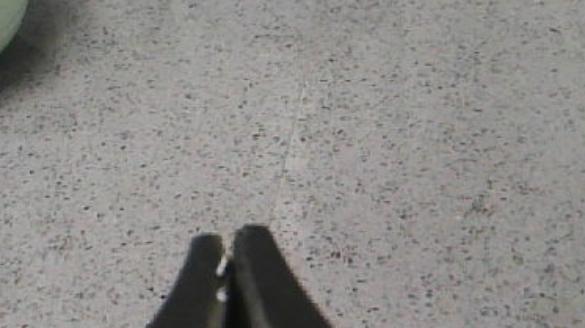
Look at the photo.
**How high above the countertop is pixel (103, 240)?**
0 millimetres

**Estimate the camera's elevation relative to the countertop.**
253 millimetres

